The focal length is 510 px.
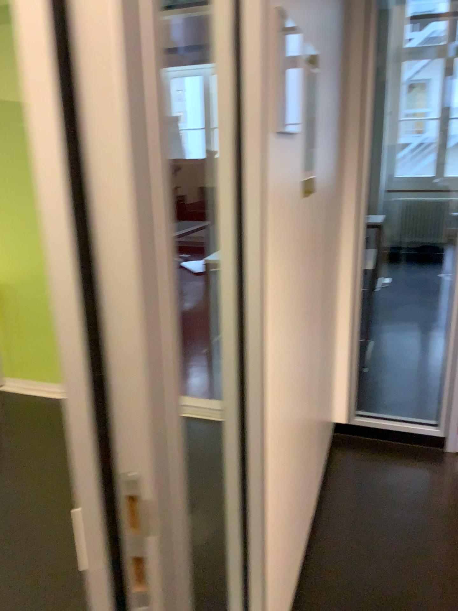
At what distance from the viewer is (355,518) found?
2092 mm

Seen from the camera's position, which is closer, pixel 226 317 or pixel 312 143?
pixel 226 317

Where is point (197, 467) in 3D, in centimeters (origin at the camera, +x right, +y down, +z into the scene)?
(-13, 71, 212)

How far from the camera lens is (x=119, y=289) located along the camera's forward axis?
517 mm

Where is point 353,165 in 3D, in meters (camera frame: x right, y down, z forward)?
(0.59, -0.63, 2.38)

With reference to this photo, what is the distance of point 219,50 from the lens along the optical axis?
813mm

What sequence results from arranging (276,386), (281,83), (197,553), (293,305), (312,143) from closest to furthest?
(281,83), (276,386), (293,305), (312,143), (197,553)

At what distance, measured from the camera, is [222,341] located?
996 mm

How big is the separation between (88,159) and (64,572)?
72.3 inches

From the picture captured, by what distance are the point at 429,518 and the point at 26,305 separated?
2501mm

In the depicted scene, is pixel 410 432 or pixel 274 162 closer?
pixel 274 162

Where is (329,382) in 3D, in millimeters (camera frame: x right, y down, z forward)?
(526, 432, 2629)

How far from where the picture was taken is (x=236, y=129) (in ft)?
3.02

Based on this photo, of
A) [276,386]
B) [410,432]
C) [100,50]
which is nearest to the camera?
[100,50]

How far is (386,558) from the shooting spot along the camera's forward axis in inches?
73.7

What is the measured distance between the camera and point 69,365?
0.53 m

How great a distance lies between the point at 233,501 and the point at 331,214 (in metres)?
1.61

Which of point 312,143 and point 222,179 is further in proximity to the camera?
point 312,143

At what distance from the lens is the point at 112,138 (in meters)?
0.47

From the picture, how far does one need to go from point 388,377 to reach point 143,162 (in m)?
3.30

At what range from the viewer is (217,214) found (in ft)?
3.04

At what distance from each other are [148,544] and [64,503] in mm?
1811

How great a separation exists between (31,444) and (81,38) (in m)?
2.65
